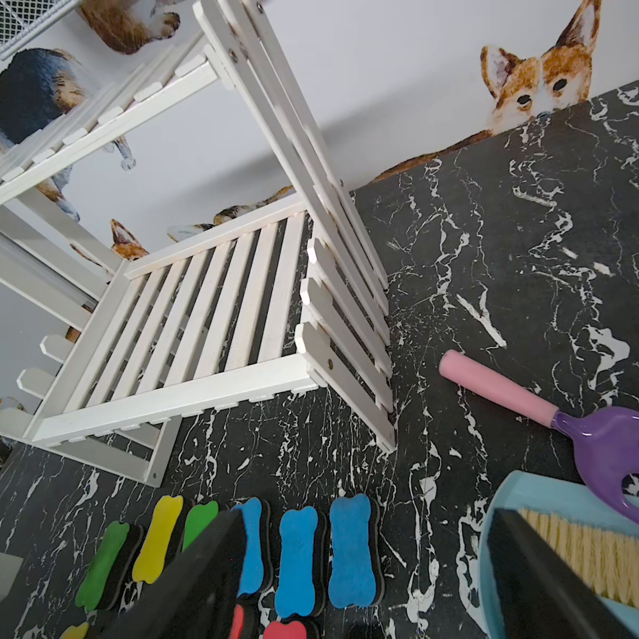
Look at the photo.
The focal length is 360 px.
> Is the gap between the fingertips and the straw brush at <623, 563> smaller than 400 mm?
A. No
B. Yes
B. Yes
